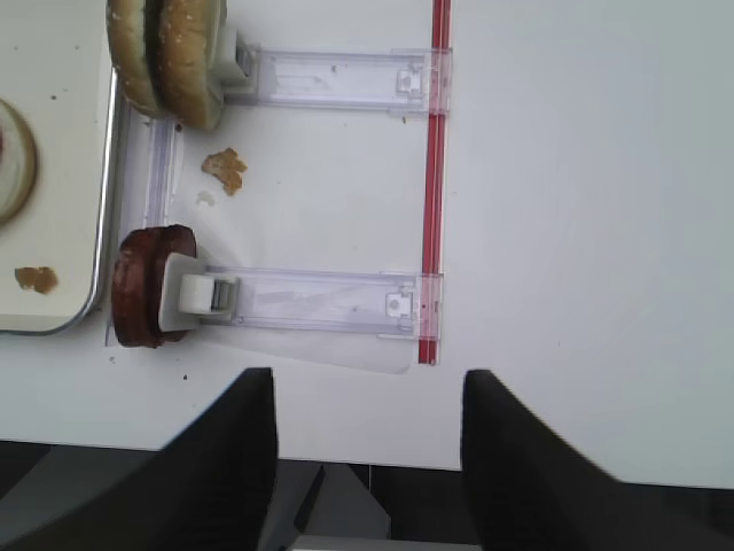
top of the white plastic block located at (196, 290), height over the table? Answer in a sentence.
Measured up from the table, the highest point of the white plastic block located at (196, 290) is at 4.9 centimeters.

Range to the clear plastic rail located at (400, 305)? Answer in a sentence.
Judging by eye, the clear plastic rail located at (400, 305) is 32.1 centimeters from the camera.

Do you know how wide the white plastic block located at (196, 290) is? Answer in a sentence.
The width across the white plastic block located at (196, 290) works out to 1.5 centimeters.

